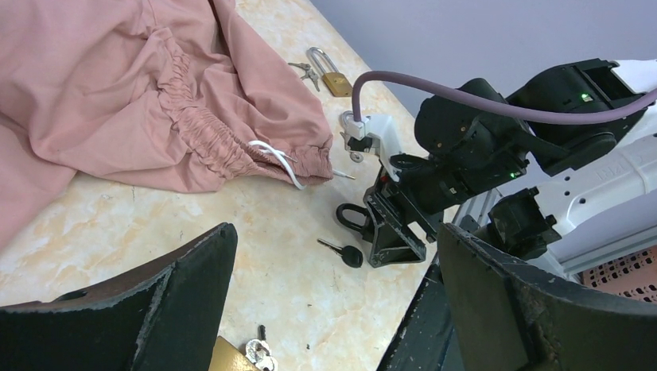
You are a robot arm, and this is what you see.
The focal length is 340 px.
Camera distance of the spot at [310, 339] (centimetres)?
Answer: 33.1
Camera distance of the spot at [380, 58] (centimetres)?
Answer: 82.1
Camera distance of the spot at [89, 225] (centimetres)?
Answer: 27.6
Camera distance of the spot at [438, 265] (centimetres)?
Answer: 51.2
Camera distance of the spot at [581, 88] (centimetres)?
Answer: 26.5
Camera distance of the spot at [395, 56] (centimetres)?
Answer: 80.0
